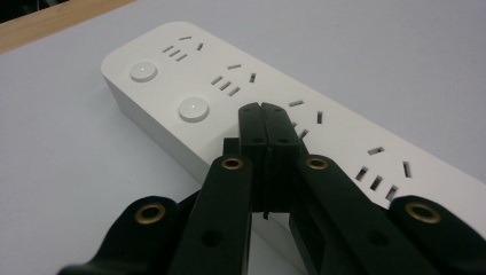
Suppose the picture is mirrored left-to-right. Is the round button seen at (193, 109) then to the right or left of the power strip?
1: right
2: left
1
If the round button seen at (193, 109) stays put and the power strip is nudged sideways toward it, is the power strip nudged left or right?
1: right
2: left
2
